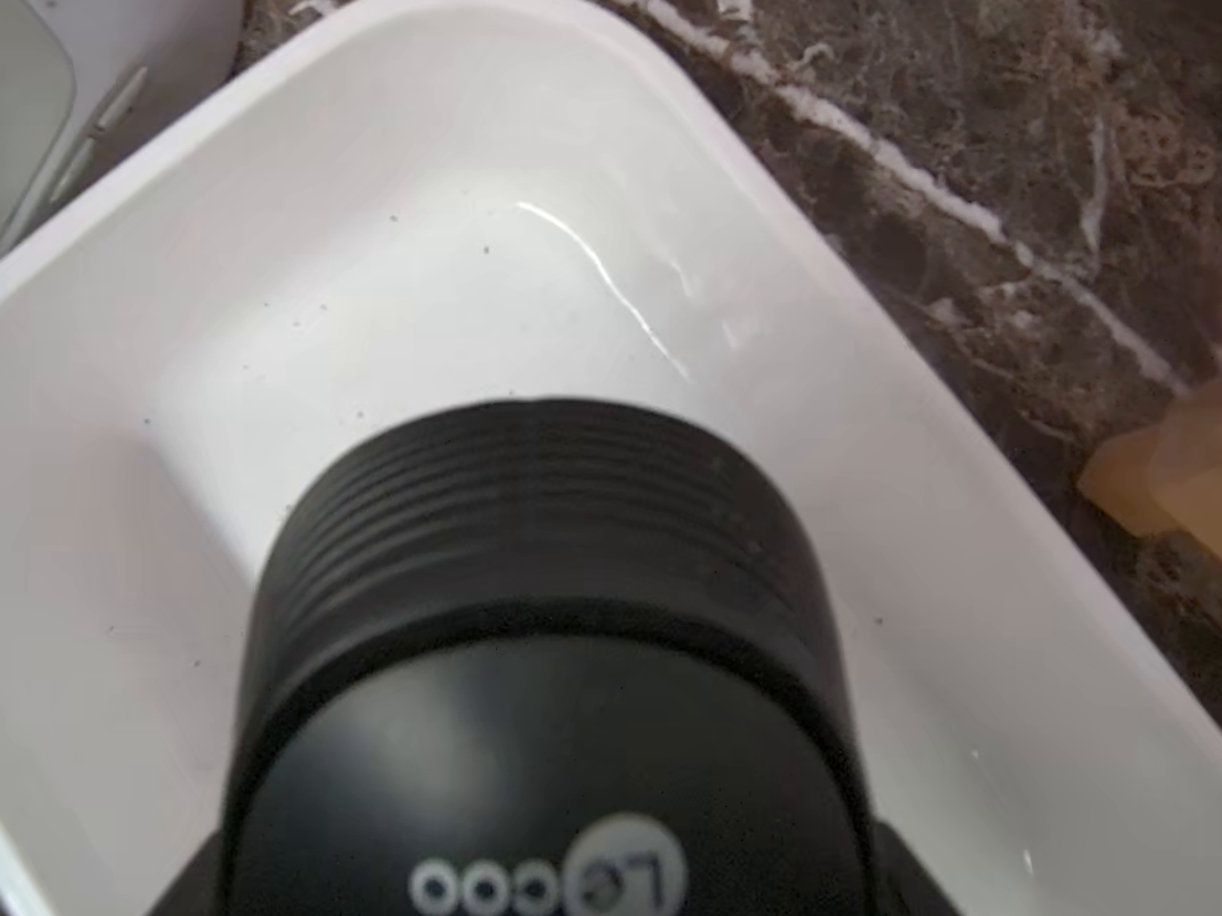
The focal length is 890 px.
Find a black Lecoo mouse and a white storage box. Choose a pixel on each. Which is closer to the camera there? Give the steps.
Black Lecoo mouse: at (549, 746), depth ≈ 6.7 cm
White storage box: at (11, 541), depth ≈ 17.5 cm
Depths: 6.7 < 17.5
Closer to the camera: black Lecoo mouse
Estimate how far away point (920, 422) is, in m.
0.158
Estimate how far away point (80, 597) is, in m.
0.195
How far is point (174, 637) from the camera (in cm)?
20.9
